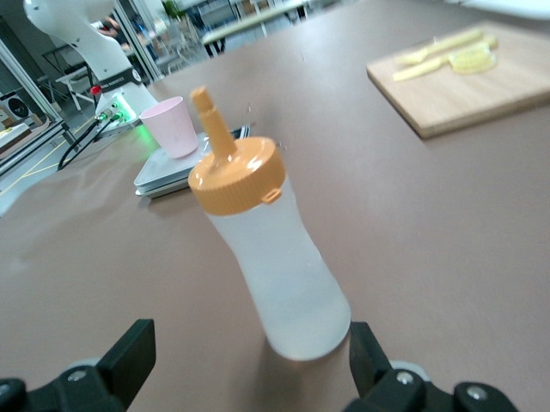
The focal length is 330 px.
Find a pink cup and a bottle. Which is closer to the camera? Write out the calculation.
Pink cup: pixel (167, 119), depth: about 51.4 cm
Bottle: pixel (239, 184), depth: about 16.0 cm
Comparison: 16.0 < 51.4
Closer to the camera: bottle
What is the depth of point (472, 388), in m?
0.096
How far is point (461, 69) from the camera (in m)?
0.503
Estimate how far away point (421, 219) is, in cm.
31.8
